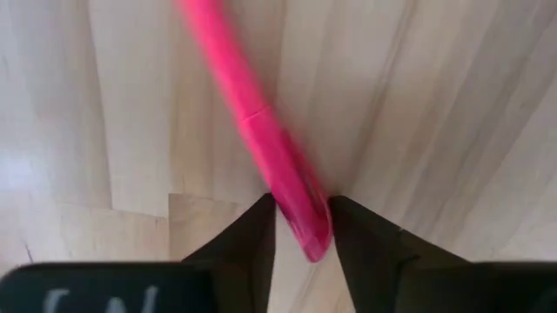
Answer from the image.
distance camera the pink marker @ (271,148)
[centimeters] 8.2 cm
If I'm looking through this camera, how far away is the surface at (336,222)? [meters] 0.098 m
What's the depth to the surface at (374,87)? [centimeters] 8.0 cm
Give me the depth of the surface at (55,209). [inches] 3.8 in
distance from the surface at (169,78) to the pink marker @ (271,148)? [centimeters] 3.4 cm
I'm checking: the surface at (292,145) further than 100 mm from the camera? no
